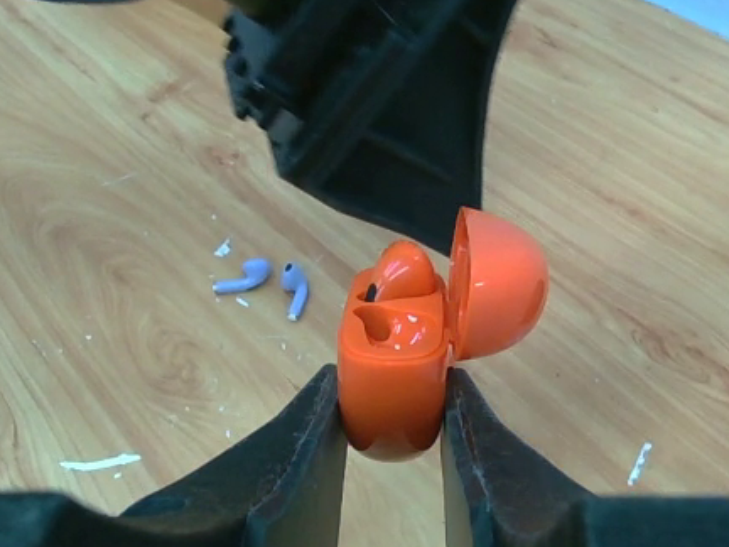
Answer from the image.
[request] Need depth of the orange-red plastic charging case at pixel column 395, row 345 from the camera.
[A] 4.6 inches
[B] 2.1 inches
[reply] A
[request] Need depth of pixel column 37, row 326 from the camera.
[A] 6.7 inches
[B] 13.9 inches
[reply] B
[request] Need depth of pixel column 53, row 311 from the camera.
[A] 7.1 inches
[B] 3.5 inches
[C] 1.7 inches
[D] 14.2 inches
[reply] D
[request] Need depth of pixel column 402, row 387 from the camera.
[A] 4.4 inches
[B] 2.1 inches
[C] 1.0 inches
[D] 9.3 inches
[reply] A
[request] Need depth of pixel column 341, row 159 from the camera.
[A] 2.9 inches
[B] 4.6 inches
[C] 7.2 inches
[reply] C
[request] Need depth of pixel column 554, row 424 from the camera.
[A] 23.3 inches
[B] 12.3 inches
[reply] B
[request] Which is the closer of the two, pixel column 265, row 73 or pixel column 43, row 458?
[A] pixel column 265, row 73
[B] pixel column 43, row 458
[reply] A
